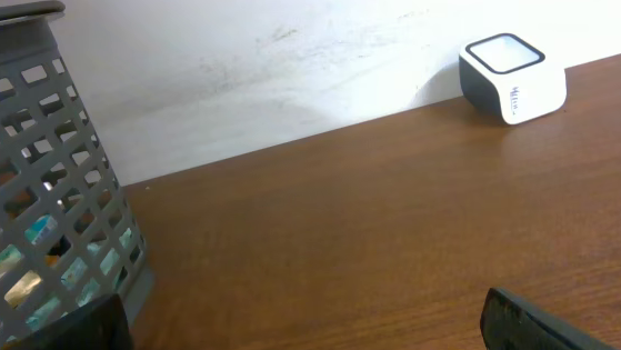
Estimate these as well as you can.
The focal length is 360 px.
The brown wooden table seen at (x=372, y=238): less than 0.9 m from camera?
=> Yep.
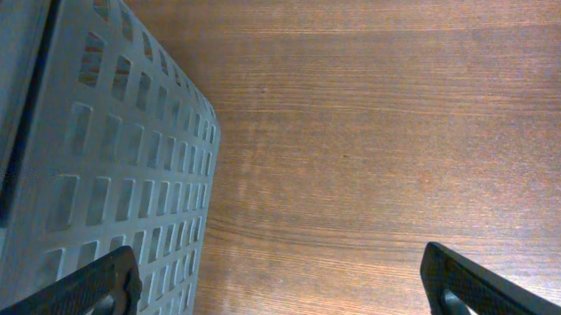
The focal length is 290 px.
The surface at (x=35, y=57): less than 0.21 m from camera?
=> Yep.
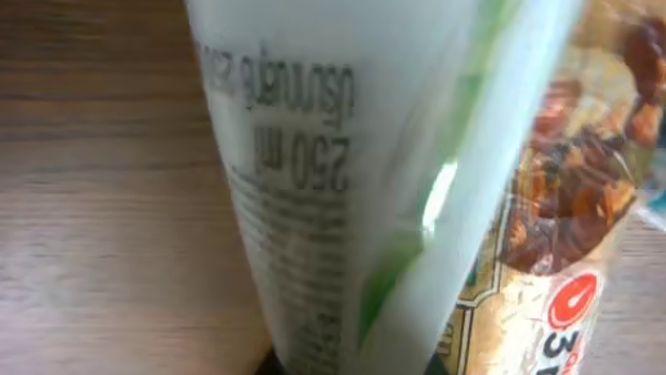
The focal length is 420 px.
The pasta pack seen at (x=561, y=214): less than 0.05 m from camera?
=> Nope.
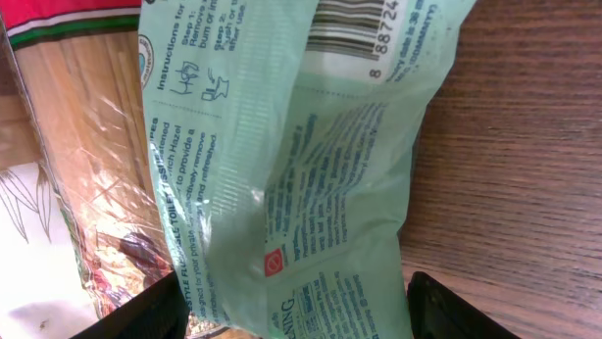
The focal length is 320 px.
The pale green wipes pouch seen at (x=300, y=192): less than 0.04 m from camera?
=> Nope.
